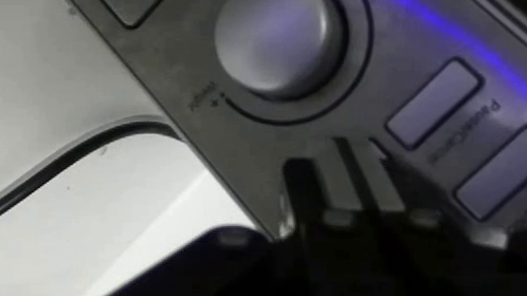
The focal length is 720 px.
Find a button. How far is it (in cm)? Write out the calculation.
Location: (434, 103)
Endpoints: (396, 140), (469, 69)
Apparent span = √((469 - 396)² + (140 - 69)²) = 102 px
Real span ≈ 2.3 cm
Depth = focal length × real span / apparent span = 720 × 2.3 / 102 = 16.2 cm
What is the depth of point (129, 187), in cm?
44.2
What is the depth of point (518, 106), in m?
0.160
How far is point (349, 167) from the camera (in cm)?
15.0
